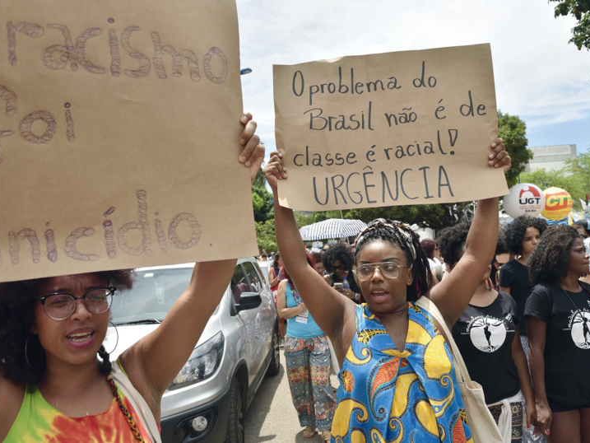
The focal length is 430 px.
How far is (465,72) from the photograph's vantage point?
2091 millimetres

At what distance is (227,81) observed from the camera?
1590 millimetres

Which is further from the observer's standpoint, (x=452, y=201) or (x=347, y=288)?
(x=347, y=288)

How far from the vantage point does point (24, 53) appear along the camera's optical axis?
1.34 metres

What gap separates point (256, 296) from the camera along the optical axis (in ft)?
14.2

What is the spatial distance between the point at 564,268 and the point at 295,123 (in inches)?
96.6

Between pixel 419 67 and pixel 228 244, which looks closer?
pixel 228 244

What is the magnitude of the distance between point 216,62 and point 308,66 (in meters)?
0.61

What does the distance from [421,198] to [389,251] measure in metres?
0.29

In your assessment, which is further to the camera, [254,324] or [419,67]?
[254,324]

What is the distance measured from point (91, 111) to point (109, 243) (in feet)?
1.42

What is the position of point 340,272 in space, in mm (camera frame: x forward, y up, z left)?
(5602, -661, -593)

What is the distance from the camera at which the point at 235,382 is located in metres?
3.93

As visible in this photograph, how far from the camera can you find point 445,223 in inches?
1097

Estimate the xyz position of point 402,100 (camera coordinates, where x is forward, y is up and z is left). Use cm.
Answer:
(208, 58, -52)

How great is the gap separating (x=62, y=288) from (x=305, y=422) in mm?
3917

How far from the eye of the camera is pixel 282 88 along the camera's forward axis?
2042 mm

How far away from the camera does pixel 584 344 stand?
299cm

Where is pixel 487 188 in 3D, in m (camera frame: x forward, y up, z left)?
(2.01, 0.15, -0.91)

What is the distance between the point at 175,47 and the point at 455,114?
1327mm

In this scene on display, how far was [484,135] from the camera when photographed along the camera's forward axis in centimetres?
207

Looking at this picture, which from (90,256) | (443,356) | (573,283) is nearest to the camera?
(90,256)

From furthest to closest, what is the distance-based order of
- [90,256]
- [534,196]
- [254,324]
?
1. [534,196]
2. [254,324]
3. [90,256]
